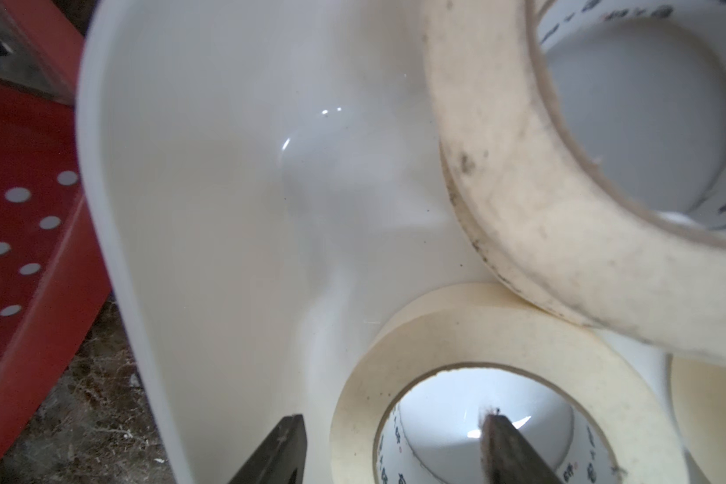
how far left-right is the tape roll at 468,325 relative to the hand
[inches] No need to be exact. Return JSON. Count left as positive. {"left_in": -1}
